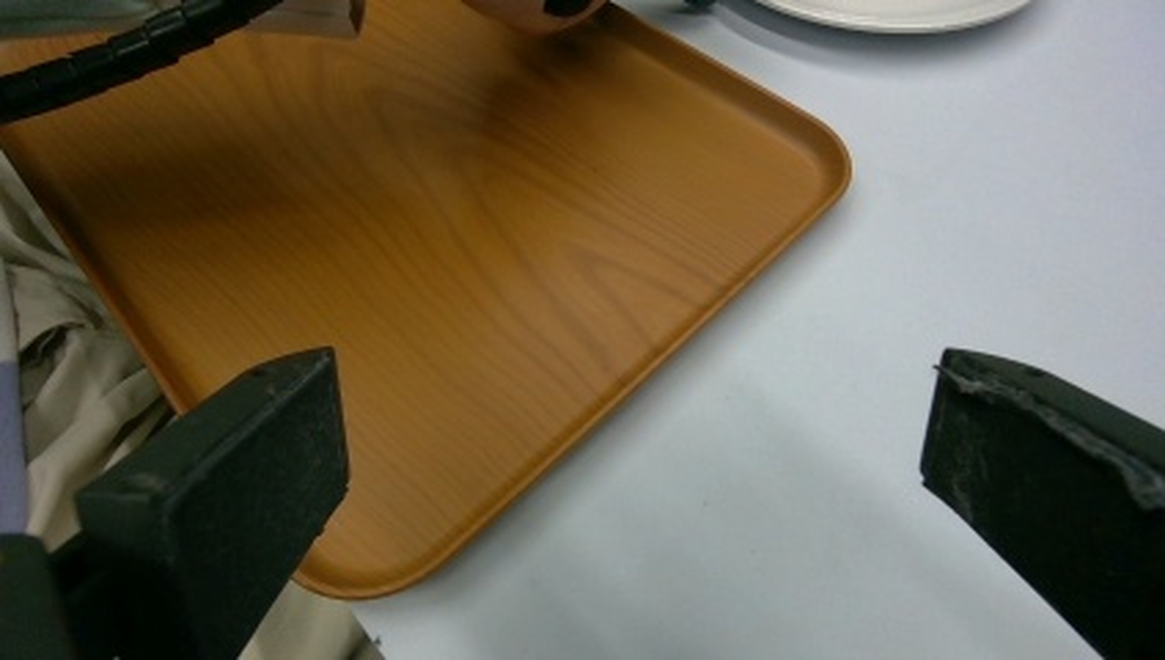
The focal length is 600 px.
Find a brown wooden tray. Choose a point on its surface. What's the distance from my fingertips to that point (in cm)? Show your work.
Where the fingertips would meet: pixel (628, 364), depth ≈ 11.2 cm
Brown wooden tray: pixel (473, 202), depth ≈ 25.6 cm
Ahead = object depth - fingertip depth = 25.6 - 11.2 = 14.4 cm
Right of the fingertips ≈ -5.5 cm
Down from the fingertips ≈ -6.1 cm
Straight-line distance = √(ahead² + right² + down²) = √(14.4² + (-5.5)² + (-6.1)²) = 16.6 cm
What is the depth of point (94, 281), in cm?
23.2
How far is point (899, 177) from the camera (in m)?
0.26
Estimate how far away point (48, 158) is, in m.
0.28
